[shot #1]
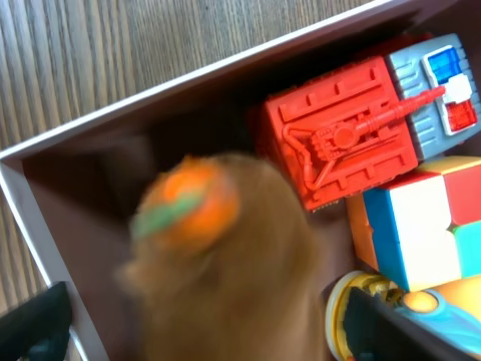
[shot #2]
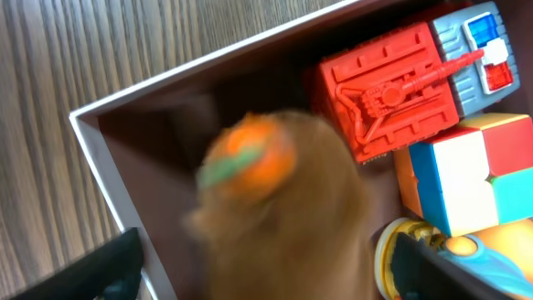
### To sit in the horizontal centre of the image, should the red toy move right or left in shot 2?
left

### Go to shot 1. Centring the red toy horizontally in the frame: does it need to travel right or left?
left

